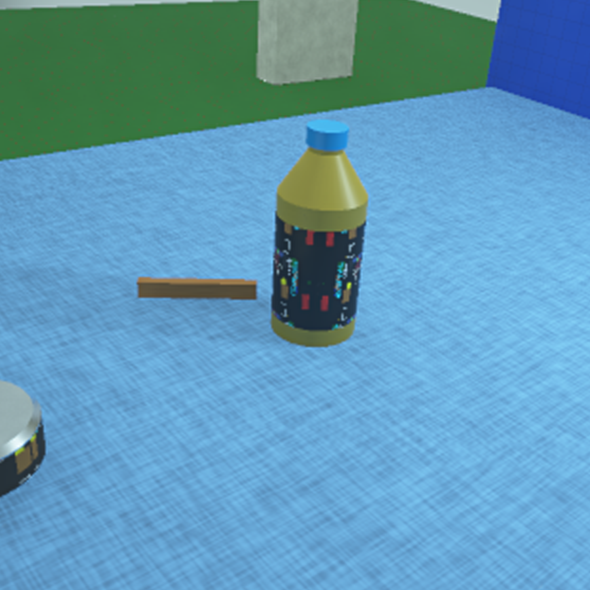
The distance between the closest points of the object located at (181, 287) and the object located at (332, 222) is 25mm.
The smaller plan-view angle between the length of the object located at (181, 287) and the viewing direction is 85 deg.
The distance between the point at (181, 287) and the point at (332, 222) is 164mm.
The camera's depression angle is 29 deg.
